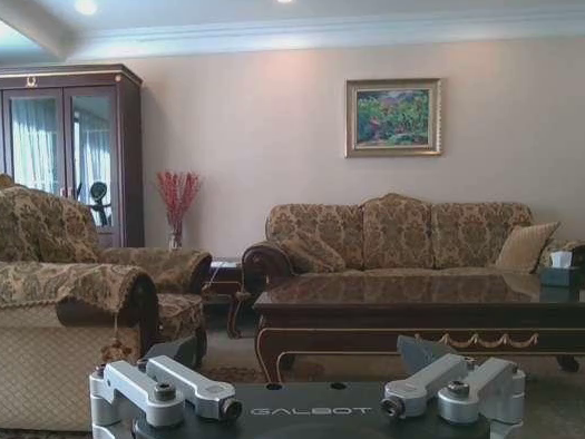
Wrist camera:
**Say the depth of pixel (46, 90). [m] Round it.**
That's 3.4 meters.

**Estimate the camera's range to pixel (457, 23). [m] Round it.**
That's 3.7 meters.

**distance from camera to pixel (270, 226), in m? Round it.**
I'd say 3.5 meters.

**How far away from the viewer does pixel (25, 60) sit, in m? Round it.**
Close to 3.8 meters.

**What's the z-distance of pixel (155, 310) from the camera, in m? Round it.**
Roughly 1.7 meters from the viewpoint.

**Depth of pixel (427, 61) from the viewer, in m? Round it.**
Pixel (427, 61) sits about 3.7 meters away.

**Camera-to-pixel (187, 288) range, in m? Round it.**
Somewhere near 2.3 meters.

